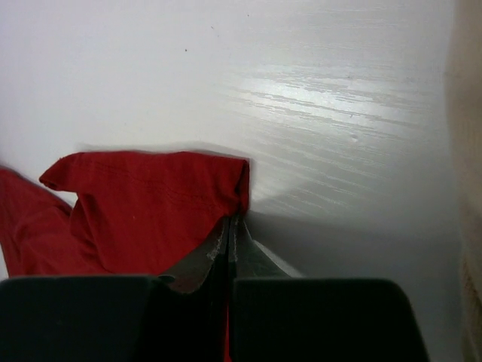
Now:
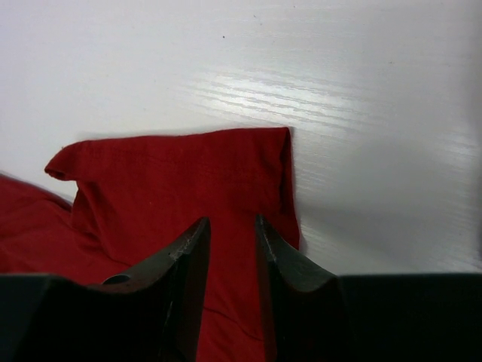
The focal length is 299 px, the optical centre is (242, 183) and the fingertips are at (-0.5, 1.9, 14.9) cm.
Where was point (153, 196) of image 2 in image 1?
[134, 211]
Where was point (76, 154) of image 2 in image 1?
[69, 166]
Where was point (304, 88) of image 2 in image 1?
[262, 106]
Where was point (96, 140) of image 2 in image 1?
[86, 153]
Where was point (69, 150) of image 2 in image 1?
[63, 161]
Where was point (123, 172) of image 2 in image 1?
[107, 186]
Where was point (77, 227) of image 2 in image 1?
[76, 235]
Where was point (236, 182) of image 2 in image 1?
[194, 209]
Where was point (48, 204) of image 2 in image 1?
[56, 211]
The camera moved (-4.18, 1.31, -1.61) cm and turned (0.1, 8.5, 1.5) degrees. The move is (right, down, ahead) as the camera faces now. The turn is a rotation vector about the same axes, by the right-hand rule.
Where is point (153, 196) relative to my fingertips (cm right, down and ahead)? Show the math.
Match in image 1: (134, 211)
Lens distortion: small
With the camera's turn undone = (134, 211) rotated by (-0.1, -8.5, -1.5) degrees = (81, 217)
Disparity in x = 81 - 153 = -72 px
Pixels from centre = 81 - 242 = -161 px
Depth = (focal length * move right - pixels from centre * move ahead) / disparity = (299 * (-4.18) - (-161) * (-1.61)) / (-72) = (-1249.82 - 259.21) / (-72) = -1509.03 / (-72) = 21.0 cm
Right of the camera = (x - centre x) * depth / focal length = (153 - 242) * 21.0 / 299 = -6.3 cm
Down from the camera = (y - centre y) * depth / focal length = (196 - 183) * 21.0 / 299 = 0.9 cm
Offset = (right, down, depth) - fingertips = (-6.3, 0.9, 21.0) - (-0.5, 1.9, 14.9) = (-5.8, -1.0, 6.1) cm
Between the fingers? no
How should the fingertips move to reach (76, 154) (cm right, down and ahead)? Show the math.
Match in image 1: (69, 166)
Lens distortion: small
With the camera's turn undone = (69, 166) rotated by (-0.1, -8.5, -1.5) degrees = (3, 170)
Disparity in x = 3 - 76 = -73 px
Pixels from centre = 3 - 242 = -239 px
Depth = (focal length * move right - pixels from centre * move ahead) / disparity = (299 * (-4.18) - (-239) * (-1.61)) / (-73) = (-1249.82 - 384.79) / (-73) = -1634.61 / (-73) = 22.4 cm
Right of the camera = (x - centre x) * depth / focal length = (76 - 242) * 22.4 / 299 = -12.4 cm
Down from the camera = (y - centre y) * depth / focal length = (154 - 183) * 22.4 / 299 = -2.2 cm
Offset = (right, down, depth) - fingertips = (-12.4, -2.2, 22.4) - (-0.5, 1.9, 14.9) = (-11.9, -4.1, 7.5) cm
Between the fingers? no
